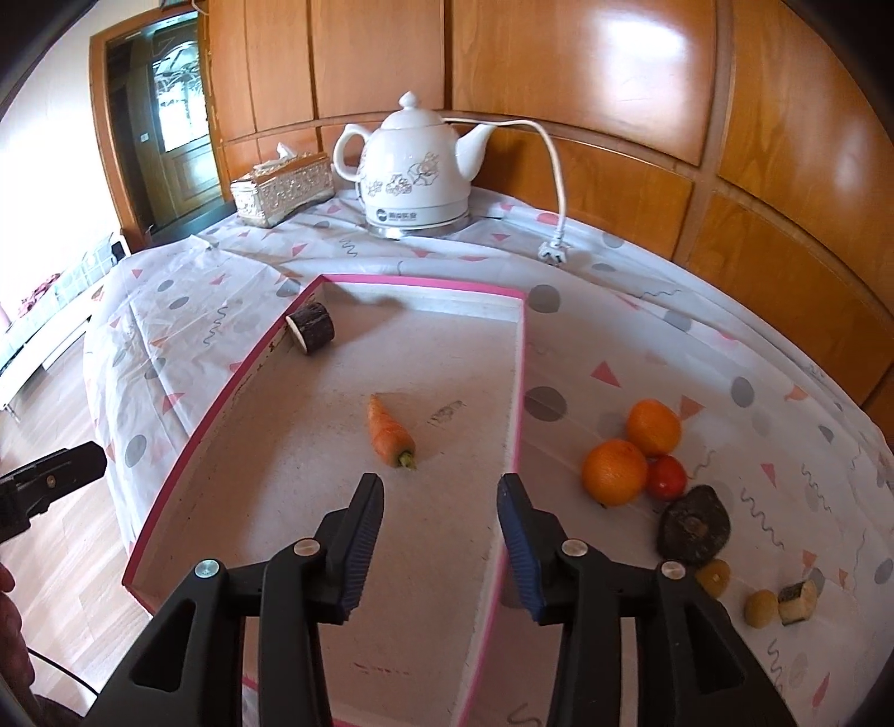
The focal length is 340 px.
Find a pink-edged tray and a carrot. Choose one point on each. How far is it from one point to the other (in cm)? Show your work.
Pink-edged tray: at (224, 409), depth ≈ 19.9 cm
Carrot: at (390, 431), depth ≈ 18.7 cm
Difference across the image ≈ 11.8 cm
Depth difference = 19.9 - 18.7 = 1.2 cm
Distance = sqrt(difference across the image^2 + depth difference^2) = sqrt(11.8^2 + 1.2^2) = 11.9 cm
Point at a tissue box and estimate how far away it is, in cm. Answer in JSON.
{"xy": [283, 190], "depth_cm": 47.7}
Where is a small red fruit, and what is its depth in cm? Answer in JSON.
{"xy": [666, 478], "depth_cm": 17.0}
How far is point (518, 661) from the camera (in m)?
0.124
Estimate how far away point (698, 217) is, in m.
0.286
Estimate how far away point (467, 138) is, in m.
0.340
